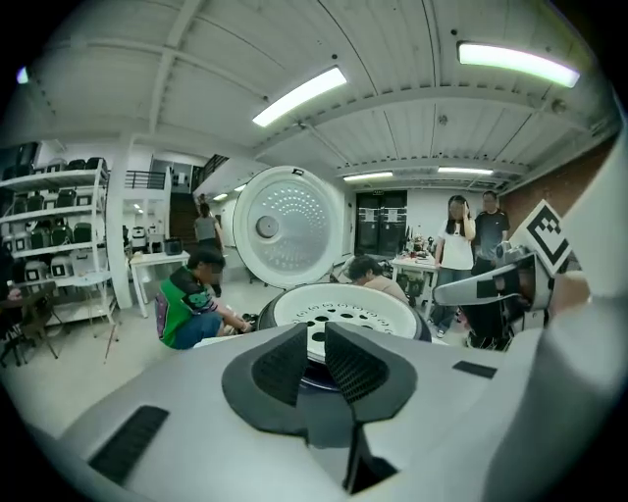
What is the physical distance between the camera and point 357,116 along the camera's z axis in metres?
1.58

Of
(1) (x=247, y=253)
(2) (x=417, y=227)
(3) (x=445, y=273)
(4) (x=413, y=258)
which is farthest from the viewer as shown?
(2) (x=417, y=227)

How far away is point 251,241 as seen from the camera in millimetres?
266

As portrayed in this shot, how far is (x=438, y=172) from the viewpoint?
9.508 ft

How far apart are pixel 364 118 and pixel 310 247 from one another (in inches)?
101.47

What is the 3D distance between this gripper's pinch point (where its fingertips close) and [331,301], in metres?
0.21

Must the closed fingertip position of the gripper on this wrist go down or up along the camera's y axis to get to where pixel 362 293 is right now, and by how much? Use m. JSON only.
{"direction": "down", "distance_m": 0.042}

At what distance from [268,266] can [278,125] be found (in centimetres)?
278.0

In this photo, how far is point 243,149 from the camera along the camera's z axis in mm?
2553

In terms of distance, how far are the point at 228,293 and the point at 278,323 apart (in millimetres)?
2558

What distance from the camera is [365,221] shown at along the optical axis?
468.9 cm

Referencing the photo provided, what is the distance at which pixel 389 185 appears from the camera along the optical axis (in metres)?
4.02

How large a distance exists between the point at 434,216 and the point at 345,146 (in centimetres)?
329.5

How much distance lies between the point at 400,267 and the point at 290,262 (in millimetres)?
1780

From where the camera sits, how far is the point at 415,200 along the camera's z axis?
12.887ft

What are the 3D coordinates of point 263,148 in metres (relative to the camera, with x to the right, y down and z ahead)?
(-1.027, -2.017, 2.509)

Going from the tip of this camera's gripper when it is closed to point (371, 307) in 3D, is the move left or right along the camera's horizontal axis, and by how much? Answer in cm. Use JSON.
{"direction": "right", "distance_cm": 10.8}

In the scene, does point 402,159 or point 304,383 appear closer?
point 304,383

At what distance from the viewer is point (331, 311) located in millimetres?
288

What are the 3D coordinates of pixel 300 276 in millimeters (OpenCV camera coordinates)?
(-34, 60, 337)

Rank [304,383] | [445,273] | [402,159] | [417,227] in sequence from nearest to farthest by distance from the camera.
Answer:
[304,383]
[445,273]
[402,159]
[417,227]

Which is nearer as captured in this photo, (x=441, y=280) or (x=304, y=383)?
(x=304, y=383)

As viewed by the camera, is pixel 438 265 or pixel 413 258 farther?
pixel 413 258

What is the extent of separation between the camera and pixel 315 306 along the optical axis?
29.4 cm

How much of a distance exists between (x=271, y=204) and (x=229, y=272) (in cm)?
328.9

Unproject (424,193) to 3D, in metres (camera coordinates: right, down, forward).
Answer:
(3.302, -1.721, 3.747)

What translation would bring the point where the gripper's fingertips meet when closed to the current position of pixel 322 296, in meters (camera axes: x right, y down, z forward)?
(0.007, 0.048, 0.204)
